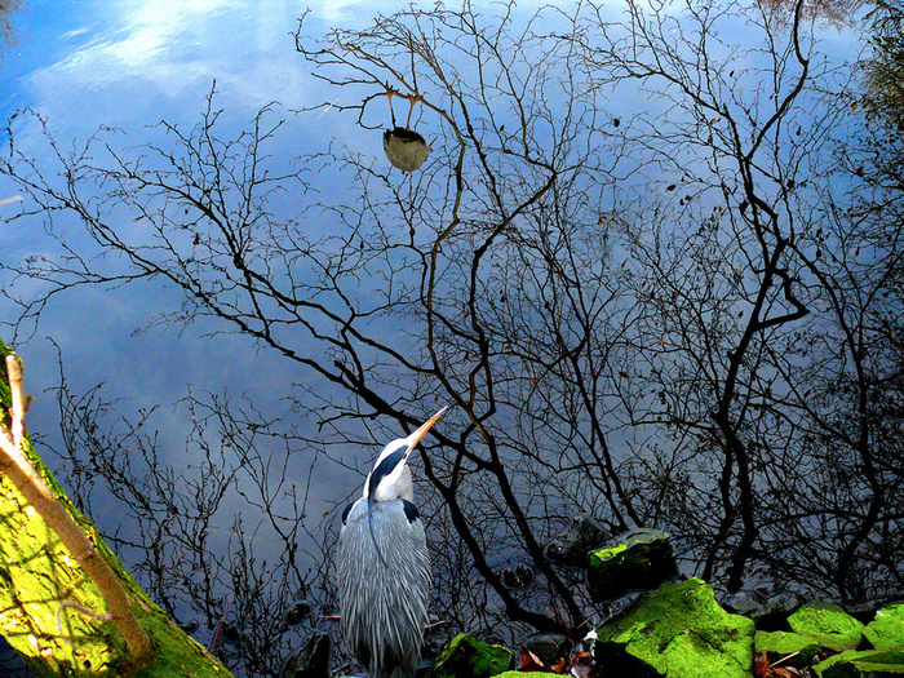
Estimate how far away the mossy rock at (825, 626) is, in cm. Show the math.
Opposite edges: (796, 610), (859, 643)
True size ≈ 17.7 cm
Size in pixels = sqrt((859 - 796)^2 + (643 - 610)^2) = 71 px
Focal length ≈ 630 px
Distance from the camera = focal length * true size / size in pixels = 630 * 17.7 / 71 = 157.1 cm
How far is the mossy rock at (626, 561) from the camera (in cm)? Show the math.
Opposite edges: (586, 574), (672, 551)
True size ≈ 34.0 cm
Size in pixels = sqrt((672 - 586)^2 + (574 - 551)^2) = 89 px
Distance from the camera = focal length * true size / size in pixels = 630 * 34.0 / 89 = 240.7 cm
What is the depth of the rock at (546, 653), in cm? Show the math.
Opposite edges: (532, 634), (559, 661)
True size ≈ 14.4 cm
Size in pixels = sqrt((559 - 532)^2 + (661 - 634)^2) = 38 px
Distance from the camera = focal length * true size / size in pixels = 630 * 14.4 / 38 = 238.7 cm
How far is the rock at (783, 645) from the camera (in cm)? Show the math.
Opposite edges: (754, 643), (819, 643)
True size ≈ 15.5 cm
Size in pixels = 819 - 754 = 65 px
Distance from the camera = focal length * true size / size in pixels = 630 * 15.5 / 65 = 150.2 cm
